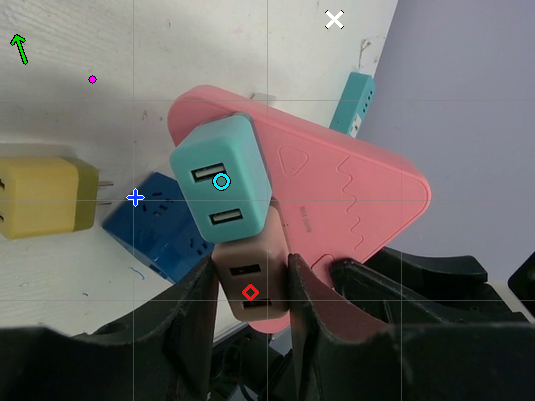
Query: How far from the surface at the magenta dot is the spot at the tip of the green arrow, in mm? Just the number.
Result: 40
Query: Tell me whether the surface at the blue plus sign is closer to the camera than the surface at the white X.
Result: yes
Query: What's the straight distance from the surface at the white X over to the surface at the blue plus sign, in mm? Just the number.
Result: 337
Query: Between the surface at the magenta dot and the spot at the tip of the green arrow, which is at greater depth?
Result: surface at the magenta dot
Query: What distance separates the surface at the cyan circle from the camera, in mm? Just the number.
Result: 115
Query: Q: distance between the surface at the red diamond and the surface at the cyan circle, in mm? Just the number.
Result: 49
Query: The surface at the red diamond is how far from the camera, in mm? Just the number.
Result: 134
